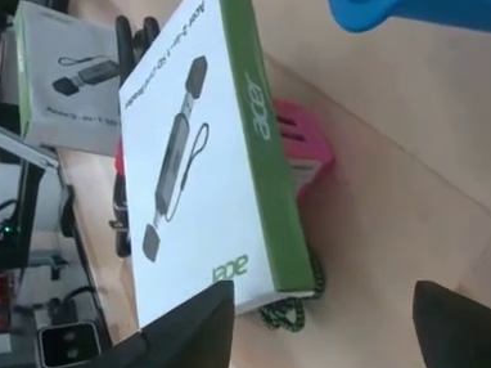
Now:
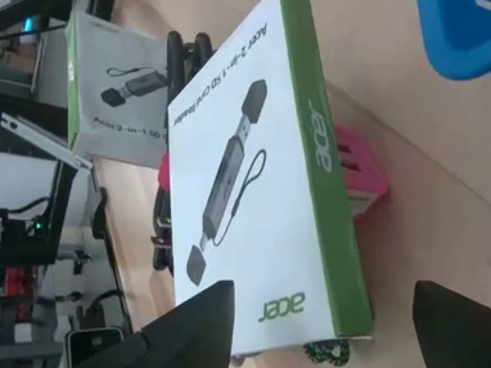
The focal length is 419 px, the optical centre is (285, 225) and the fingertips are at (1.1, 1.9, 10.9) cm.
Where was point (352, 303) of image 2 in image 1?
[292, 260]
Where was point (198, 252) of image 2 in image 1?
[152, 230]
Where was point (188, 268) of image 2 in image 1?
[144, 247]
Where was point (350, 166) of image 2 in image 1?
[294, 137]
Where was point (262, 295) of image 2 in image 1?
[211, 262]
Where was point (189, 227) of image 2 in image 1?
[143, 206]
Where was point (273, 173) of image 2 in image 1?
[215, 145]
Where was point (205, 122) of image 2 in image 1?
[153, 103]
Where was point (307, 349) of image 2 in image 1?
[263, 316]
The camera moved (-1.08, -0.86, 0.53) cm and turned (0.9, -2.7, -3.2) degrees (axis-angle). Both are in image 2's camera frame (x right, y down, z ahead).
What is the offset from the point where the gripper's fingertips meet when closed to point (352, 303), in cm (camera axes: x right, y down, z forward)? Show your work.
Same point in image 1: (292, 260)
Lens distortion: small
Corrected for the turn = (292, 260) rotated by (-0.9, 2.7, 3.2) degrees = (310, 268)
Parallax in x = 310 − 352 = -42 px
Pixels from centre = 310 − 285 = 25 px
Depth = (focal length × move right − pixels from centre × move ahead) / parallax = (419 × (-1.08) − 25 × 0.53) / (-42) = (-452.52 − 13.25) / (-42) = -465.77 / (-42) = 11.1 cm
Right of the camera = (x − centre x) × depth / focal length = (352 − 285) × 11.1 / 419 = 1.8 cm
Down from the camera = (y − centre y) × depth / focal length = (303 − 225) × 11.1 / 419 = 2.1 cm
From the fingertips = (right, down, depth) − fingertips = (1.8, 2.1, 11.1) − (1.1, 1.9, 10.9) = (0.7, 0.2, 0.2) cm
If I closed now, would that point be between the fingertips? yes
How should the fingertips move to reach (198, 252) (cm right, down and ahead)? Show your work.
Same point in image 1: (152, 230)
Lens distortion: small
Corrected for the turn = (152, 230) rotated by (-0.9, 2.7, 3.2) degrees = (173, 230)
Parallax in x = 173 − 198 = -25 px
Pixels from centre = 173 − 285 = -112 px
Depth = (focal length × move right − pixels from centre × move ahead) / parallax = (419 × (-1.08) − (-112) × 0.53) / (-25) = (-452.52 − (-59.36)) / (-25) = -393.16 / (-25) = 15.7 cm
Right of the camera = (x − centre x) × depth / focal length = (198 − 285) × 15.7 / 419 = -3.3 cm
Down from the camera = (y − centre y) × depth / focal length = (252 − 225) × 15.7 / 419 = 1.0 cm
From the fingertips = (right, down, depth) − fingertips = (-3.3, 1.0, 15.7) − (1.1, 1.9, 10.9) = (-4.4, -0.9, 4.8) cm
If I closed now, would that point be between the fingertips? no
